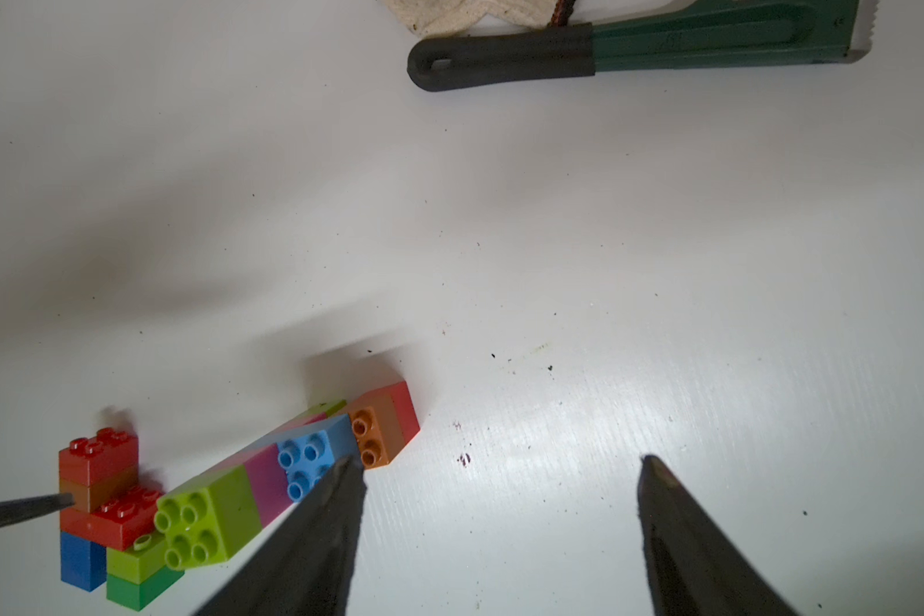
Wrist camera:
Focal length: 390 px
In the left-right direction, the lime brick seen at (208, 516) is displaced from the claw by 0.14 metres left.
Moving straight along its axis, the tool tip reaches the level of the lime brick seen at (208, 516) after 0.05 metres.
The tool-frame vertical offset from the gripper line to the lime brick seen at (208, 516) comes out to 0.09 metres down.
